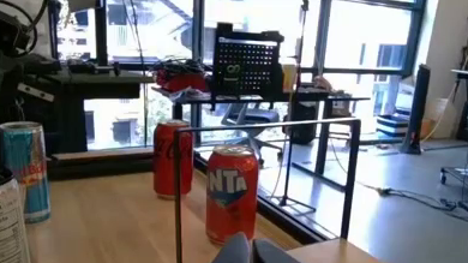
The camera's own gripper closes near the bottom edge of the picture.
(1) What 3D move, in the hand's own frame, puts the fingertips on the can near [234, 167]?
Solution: 0.4 centimetres to the right / 8.9 centimetres down / 35.2 centimetres forward
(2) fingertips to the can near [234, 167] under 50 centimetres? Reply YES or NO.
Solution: YES
